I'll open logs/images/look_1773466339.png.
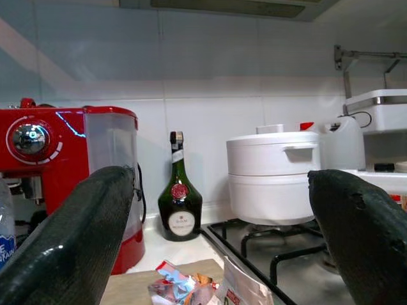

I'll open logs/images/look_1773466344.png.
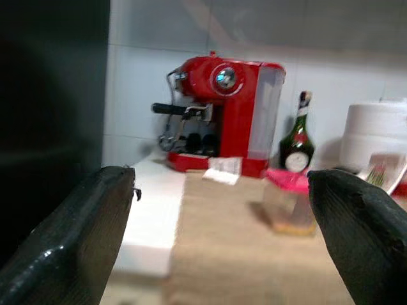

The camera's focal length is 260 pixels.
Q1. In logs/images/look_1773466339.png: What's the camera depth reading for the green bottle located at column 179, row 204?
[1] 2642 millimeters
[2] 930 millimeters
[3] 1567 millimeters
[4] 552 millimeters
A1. [4] 552 millimeters

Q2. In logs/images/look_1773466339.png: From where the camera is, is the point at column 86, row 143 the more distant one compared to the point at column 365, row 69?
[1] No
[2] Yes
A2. [1] No

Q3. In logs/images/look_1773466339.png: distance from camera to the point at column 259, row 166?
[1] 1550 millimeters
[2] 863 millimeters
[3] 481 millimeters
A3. [3] 481 millimeters

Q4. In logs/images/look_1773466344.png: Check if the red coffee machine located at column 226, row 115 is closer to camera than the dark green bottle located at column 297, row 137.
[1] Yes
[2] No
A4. [1] Yes

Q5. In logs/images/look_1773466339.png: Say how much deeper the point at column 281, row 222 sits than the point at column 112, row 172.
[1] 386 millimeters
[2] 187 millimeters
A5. [1] 386 millimeters

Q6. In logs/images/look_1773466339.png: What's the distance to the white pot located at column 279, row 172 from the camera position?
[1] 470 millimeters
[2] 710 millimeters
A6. [1] 470 millimeters

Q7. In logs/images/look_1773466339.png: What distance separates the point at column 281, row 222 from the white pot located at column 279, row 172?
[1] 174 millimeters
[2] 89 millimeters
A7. [2] 89 millimeters

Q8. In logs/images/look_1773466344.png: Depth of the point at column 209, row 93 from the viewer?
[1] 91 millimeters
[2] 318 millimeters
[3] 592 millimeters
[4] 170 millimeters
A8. [3] 592 millimeters

